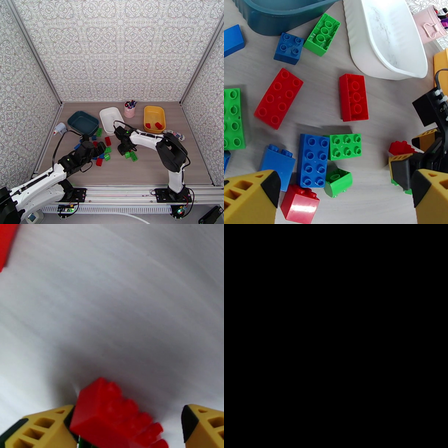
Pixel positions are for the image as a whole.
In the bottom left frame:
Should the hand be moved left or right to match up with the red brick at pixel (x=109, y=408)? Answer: left
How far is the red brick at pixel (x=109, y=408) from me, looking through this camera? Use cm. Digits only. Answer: 6.1
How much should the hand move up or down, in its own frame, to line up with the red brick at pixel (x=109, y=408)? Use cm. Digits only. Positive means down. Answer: -3.0
